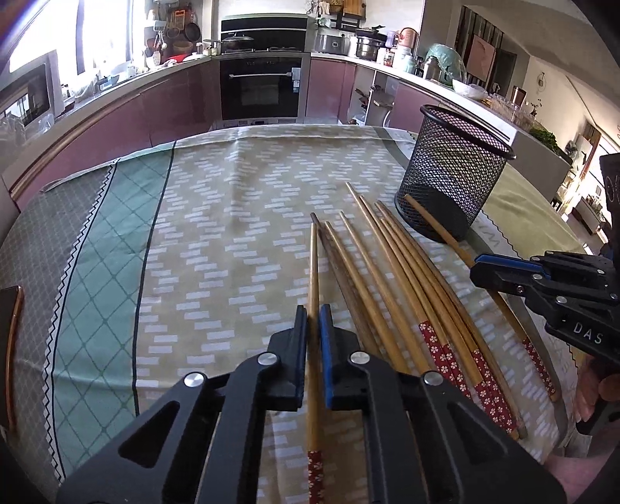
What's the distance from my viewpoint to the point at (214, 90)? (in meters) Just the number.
1.694
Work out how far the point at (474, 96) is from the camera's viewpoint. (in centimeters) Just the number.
71.9
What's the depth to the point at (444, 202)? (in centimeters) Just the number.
16.4
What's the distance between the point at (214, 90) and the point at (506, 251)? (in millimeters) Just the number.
2373
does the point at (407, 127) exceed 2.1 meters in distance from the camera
Nope.
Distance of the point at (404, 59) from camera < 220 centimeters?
Yep.
